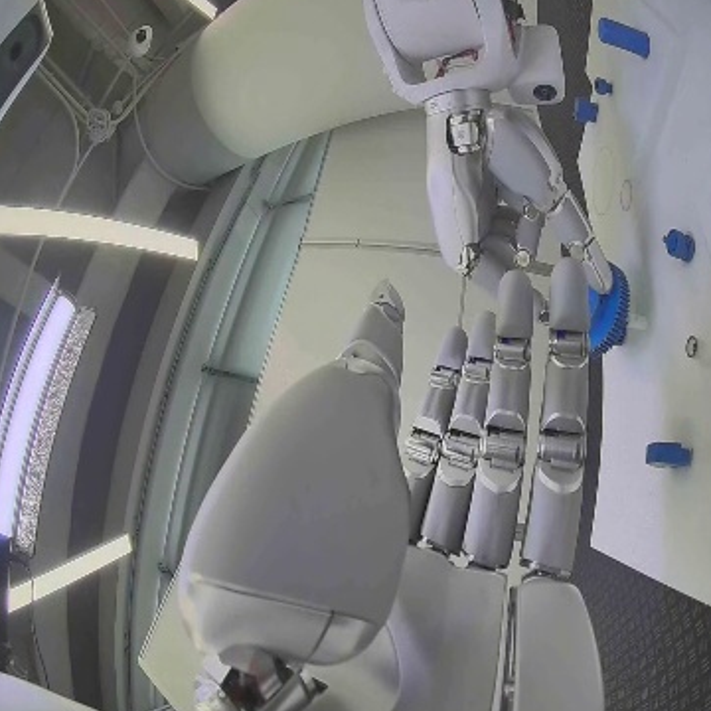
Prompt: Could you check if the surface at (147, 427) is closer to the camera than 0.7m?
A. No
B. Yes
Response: A

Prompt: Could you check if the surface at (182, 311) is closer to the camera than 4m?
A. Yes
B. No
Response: A

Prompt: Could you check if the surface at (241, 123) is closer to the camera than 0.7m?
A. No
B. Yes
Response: A

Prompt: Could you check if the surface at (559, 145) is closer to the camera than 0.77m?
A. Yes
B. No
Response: A

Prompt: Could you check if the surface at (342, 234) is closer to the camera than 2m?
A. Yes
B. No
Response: A

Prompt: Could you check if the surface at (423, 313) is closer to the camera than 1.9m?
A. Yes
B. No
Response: A

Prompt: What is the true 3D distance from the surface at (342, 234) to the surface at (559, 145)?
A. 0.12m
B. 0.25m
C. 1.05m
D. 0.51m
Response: C

